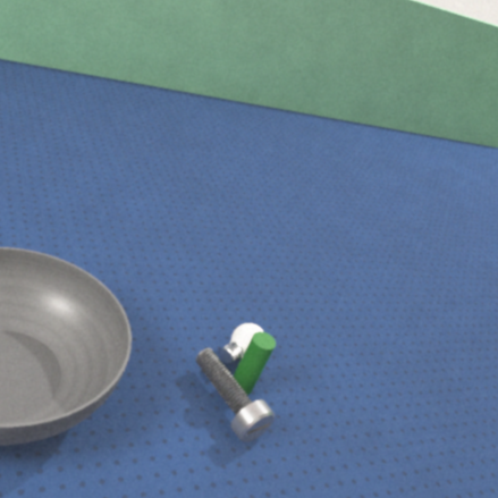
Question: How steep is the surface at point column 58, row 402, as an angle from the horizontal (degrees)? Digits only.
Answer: 25

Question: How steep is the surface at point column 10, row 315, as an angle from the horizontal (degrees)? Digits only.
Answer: 26

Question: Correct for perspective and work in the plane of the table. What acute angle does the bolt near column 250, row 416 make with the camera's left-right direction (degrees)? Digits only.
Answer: 52

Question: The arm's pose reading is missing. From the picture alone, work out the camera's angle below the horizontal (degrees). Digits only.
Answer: 31

